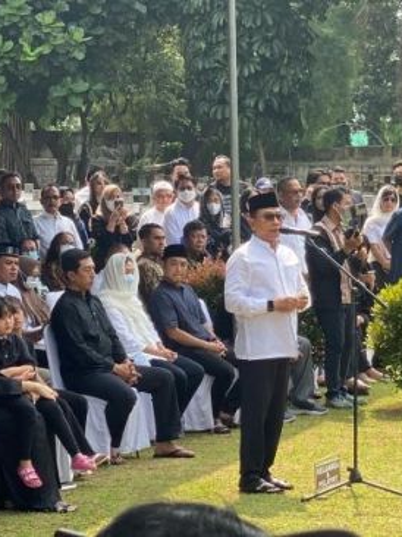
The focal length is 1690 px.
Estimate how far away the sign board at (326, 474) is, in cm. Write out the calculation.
Edge pixels: (327, 458), (327, 489)
True size ≈ 18.3 cm
Apparent size = 489 - 458 = 31 px
Distance from the camera = focal length × true size / apparent size = 1690 × 18.3 / 31 = 997.6 cm
